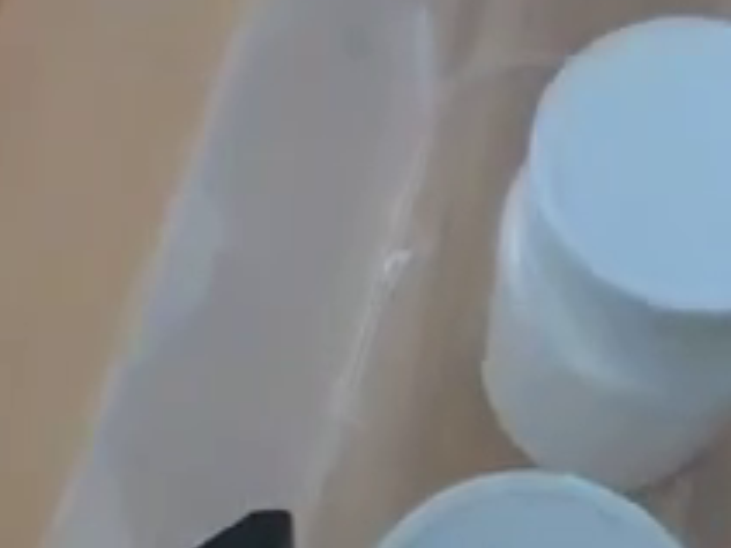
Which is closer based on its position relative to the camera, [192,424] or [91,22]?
[192,424]

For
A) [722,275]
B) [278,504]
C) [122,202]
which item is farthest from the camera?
[122,202]

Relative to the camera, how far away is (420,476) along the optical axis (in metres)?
0.182

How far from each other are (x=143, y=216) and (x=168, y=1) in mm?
45

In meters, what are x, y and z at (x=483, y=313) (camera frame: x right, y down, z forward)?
(0.020, 0.007, 0.192)

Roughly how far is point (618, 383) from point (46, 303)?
4.25 inches

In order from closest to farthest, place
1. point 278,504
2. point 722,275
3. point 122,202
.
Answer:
point 722,275
point 278,504
point 122,202

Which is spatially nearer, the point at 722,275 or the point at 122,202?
the point at 722,275

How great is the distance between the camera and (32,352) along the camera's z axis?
19.4 cm

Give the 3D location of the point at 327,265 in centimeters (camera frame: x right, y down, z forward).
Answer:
(-0.6, -0.1, 19.7)

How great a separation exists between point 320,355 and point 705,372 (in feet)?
0.266

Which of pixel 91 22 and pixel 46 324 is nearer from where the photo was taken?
pixel 46 324

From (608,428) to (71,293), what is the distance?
3.90 inches

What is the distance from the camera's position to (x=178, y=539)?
17.9 centimetres

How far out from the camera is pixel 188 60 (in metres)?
0.215

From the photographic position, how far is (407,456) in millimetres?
183

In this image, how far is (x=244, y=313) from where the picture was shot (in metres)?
0.194

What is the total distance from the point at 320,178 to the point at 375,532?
6.5 cm

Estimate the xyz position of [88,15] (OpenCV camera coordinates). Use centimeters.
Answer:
(-5.2, -4.8, 22.0)

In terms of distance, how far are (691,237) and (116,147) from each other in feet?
0.407

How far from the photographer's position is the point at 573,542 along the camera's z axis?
0.358ft

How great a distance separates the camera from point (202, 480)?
18.3 cm

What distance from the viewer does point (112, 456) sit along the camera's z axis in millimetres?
185
